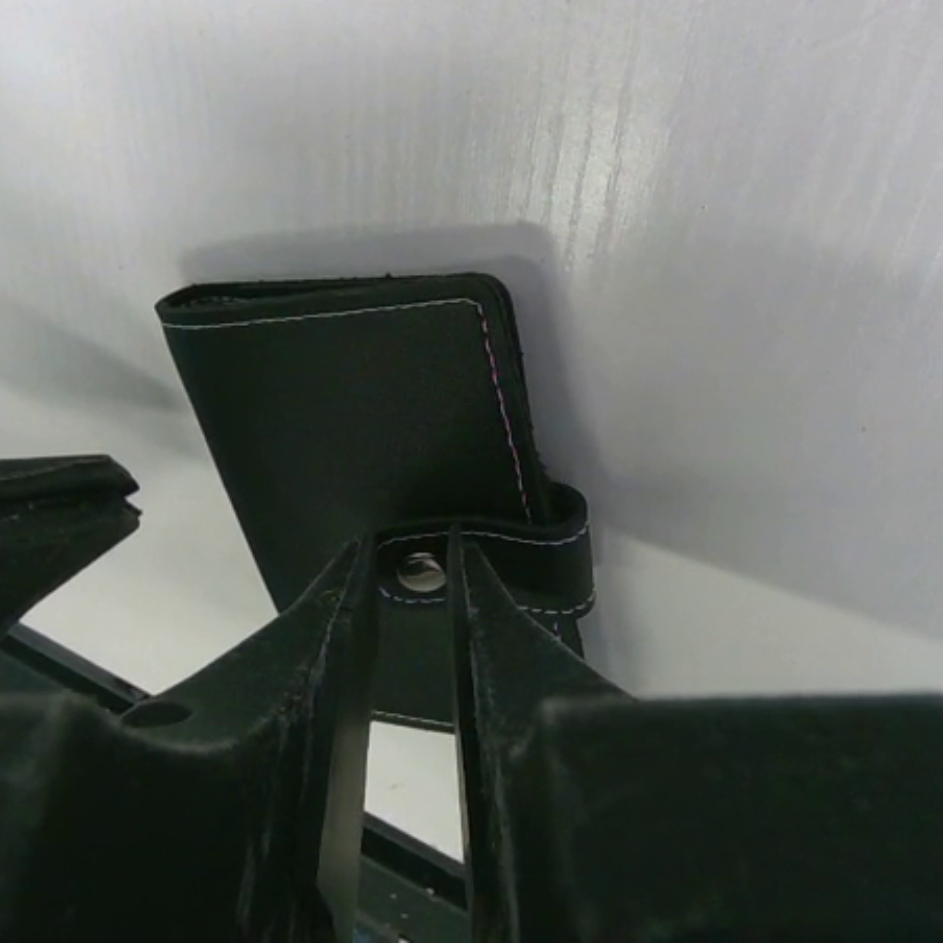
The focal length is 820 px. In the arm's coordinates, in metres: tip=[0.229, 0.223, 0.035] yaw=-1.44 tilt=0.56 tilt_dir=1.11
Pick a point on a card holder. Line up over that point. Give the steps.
Card holder: at (359, 401)
Spot straight below the gripper: (421, 543)
Error right in the picture ≈ -0.014 m
Error up in the picture ≈ 0.025 m
Picture right, in the arm's axes = (cos(yaw), sin(yaw)) = (cos(-1.44), sin(-1.44)) = (0.130, -0.991)
Picture up, in the arm's axes = (-sin(yaw), cos(yaw)) = (0.991, 0.130)
Move = error right × picture right + error up × picture up = -0.014 × (0.130, -0.991) + 0.025 × (0.991, 0.130) = (0.023, 0.017) m
New position = tip + move = (0.229, 0.223) + (0.023, 0.017) = (0.252, 0.240) m
Distance to move = √(0.023² + 0.017²) = 0.029 m
Lined up already (within 0.02 m)? 0.029 ≥ 0.02, so no
